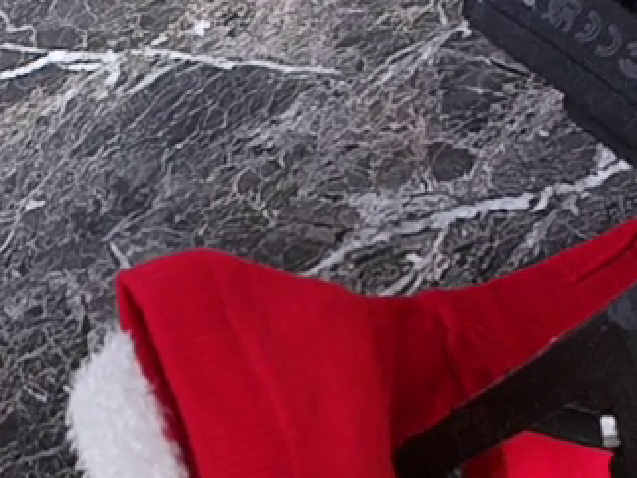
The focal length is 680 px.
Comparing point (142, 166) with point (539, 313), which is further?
point (142, 166)

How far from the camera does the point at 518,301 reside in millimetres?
199

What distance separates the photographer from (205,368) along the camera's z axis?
89mm

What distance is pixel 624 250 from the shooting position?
0.682 ft

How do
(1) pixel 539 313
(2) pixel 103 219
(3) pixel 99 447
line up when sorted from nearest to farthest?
(3) pixel 99 447
(1) pixel 539 313
(2) pixel 103 219

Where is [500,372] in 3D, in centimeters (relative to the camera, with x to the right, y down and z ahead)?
(5.2, 3.7, 18.6)

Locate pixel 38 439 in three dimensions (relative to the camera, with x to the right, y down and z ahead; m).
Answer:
(-0.097, 0.069, 0.214)

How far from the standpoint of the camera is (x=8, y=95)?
27.0 centimetres

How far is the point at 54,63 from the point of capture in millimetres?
273

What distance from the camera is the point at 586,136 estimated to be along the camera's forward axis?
23.8 centimetres

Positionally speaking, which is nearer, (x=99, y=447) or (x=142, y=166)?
(x=99, y=447)

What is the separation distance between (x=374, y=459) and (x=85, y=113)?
0.207 meters

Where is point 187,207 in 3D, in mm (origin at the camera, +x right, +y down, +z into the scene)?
(-47, -12, 241)

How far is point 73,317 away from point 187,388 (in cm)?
15.8

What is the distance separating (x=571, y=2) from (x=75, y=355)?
0.626 feet

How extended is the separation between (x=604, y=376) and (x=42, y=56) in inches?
10.41

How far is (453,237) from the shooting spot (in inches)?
8.99

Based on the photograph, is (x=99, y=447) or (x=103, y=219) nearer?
(x=99, y=447)

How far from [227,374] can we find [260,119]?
17.4 cm

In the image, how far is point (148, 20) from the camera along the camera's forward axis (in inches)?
10.87

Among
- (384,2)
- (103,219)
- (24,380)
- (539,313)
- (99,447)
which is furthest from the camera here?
(384,2)

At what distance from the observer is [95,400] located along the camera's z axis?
3.50 inches

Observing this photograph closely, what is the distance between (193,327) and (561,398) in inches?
2.49
